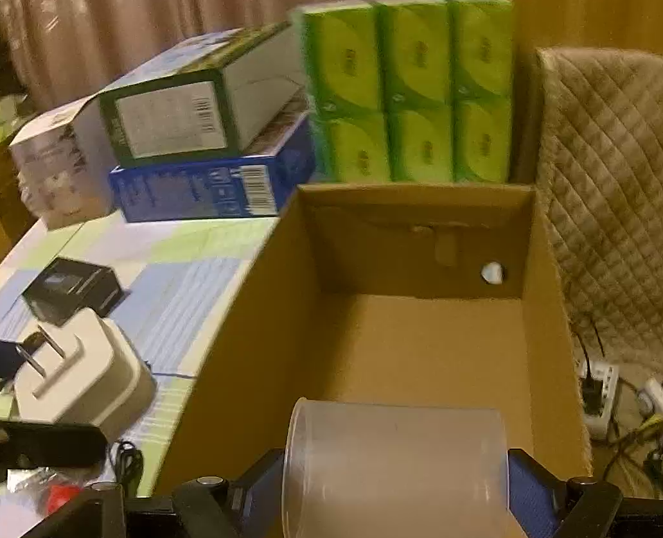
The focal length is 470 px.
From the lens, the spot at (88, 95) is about one hundred sixty-eight centimetres away.
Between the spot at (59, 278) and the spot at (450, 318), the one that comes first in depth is the spot at (450, 318).
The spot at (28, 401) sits eighteen centimetres from the camera.
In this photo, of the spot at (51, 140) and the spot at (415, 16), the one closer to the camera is the spot at (415, 16).
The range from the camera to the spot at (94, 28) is one hundred fifty-one centimetres.
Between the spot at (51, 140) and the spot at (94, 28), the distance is one hundred twenty-two centimetres.
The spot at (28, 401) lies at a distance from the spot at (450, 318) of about thirty-seven centimetres.
